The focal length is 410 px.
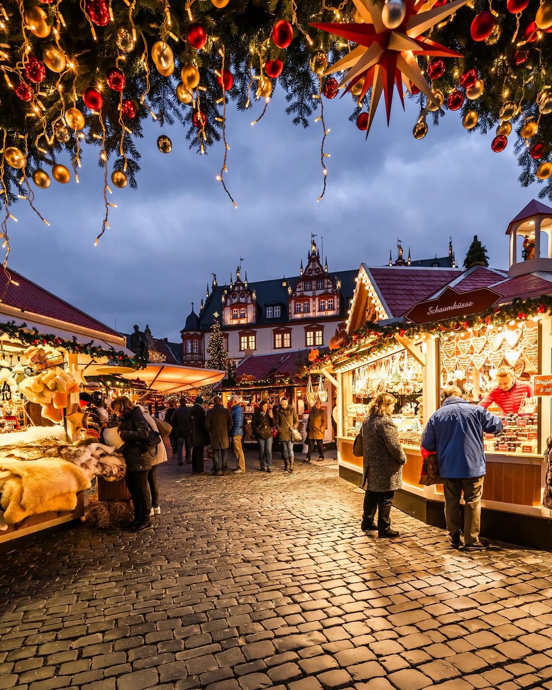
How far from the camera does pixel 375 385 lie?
30.7 ft

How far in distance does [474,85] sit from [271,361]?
22.0 meters

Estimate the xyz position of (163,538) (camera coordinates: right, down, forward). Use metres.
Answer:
(-1.49, 2.57, 5.42)

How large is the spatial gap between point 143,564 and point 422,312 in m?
4.88

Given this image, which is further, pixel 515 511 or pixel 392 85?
pixel 515 511

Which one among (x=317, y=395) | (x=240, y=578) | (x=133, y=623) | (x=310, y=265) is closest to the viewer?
(x=133, y=623)

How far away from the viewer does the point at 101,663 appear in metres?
2.81

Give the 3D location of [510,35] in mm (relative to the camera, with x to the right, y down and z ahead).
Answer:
(1659, -2194, 2891)

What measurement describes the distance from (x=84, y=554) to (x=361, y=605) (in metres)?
3.37

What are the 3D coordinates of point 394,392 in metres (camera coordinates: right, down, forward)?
(2.57, 1.04, 8.87)

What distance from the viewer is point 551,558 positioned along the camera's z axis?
4.49 metres

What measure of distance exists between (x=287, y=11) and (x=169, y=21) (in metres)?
0.75

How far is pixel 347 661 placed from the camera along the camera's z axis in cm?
279

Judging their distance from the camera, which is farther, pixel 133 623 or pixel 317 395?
pixel 317 395

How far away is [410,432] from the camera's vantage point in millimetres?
7328

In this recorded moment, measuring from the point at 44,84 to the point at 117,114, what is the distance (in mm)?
517

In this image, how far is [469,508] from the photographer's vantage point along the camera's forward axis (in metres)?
4.81

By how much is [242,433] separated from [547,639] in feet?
27.8

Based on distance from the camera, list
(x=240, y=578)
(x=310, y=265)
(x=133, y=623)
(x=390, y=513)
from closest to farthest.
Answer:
(x=133, y=623) → (x=240, y=578) → (x=390, y=513) → (x=310, y=265)

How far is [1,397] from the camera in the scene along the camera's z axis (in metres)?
6.69

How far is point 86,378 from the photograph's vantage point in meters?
12.0

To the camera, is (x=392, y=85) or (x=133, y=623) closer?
(x=392, y=85)

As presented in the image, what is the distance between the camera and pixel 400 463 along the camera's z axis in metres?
5.32
